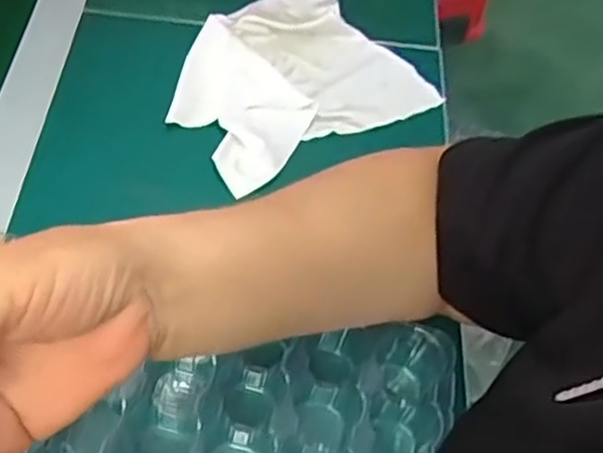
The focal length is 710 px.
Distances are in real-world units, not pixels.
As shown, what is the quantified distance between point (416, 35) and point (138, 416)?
39.1cm

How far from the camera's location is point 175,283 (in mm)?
295

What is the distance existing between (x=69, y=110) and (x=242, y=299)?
28.5cm

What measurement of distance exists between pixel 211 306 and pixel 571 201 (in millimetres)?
156

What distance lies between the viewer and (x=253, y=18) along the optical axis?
581mm

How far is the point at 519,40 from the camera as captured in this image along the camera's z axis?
5.044ft

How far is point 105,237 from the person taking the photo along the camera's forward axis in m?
0.277

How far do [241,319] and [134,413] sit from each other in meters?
0.091

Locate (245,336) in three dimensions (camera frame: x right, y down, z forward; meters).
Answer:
(-0.027, 0.052, 0.332)

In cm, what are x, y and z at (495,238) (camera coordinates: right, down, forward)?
(9.0, 0.6, 35.3)

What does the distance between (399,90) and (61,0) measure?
0.985 ft

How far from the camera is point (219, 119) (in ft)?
1.706

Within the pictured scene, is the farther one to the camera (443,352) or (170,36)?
(170,36)

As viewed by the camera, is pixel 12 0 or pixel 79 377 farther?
pixel 12 0

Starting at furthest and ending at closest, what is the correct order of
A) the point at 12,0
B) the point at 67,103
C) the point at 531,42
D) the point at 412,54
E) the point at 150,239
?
1. the point at 531,42
2. the point at 12,0
3. the point at 412,54
4. the point at 67,103
5. the point at 150,239

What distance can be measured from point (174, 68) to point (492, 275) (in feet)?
1.063

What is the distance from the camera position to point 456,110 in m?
1.516

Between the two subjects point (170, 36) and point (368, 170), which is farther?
point (170, 36)

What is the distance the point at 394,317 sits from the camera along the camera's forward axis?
397 mm

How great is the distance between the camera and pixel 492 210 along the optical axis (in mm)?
356

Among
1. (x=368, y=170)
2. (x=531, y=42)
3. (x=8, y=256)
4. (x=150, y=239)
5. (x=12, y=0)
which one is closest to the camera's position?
(x=8, y=256)

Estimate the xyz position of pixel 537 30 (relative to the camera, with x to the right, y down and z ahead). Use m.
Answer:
(0.466, -0.392, 1.556)

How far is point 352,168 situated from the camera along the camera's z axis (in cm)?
39.7
